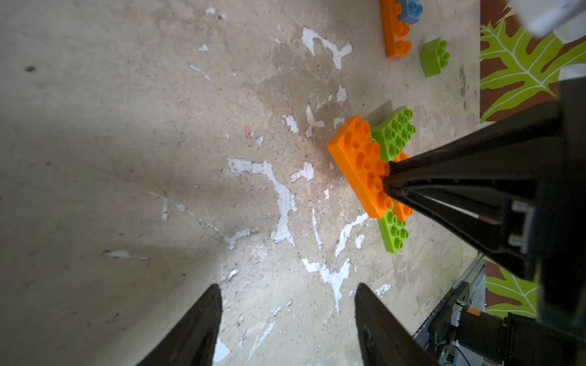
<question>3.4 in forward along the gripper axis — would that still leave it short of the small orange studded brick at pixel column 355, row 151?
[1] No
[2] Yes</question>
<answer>1</answer>
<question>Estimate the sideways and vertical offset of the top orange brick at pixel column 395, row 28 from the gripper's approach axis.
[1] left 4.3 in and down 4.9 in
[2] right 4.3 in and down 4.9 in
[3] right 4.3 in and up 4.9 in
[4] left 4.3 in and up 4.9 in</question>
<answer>3</answer>
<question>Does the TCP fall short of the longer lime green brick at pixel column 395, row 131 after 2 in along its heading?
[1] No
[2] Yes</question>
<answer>2</answer>
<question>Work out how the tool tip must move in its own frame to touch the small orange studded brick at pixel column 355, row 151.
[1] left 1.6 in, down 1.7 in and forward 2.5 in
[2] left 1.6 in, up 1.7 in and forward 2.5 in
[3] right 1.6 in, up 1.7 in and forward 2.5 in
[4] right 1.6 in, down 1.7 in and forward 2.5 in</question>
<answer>3</answer>
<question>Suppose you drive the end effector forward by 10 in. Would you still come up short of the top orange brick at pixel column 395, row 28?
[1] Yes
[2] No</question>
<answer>2</answer>
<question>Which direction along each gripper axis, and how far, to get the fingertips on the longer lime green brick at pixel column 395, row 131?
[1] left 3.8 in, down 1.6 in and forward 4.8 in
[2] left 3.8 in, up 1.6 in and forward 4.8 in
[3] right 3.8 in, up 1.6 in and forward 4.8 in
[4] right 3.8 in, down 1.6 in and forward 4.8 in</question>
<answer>3</answer>
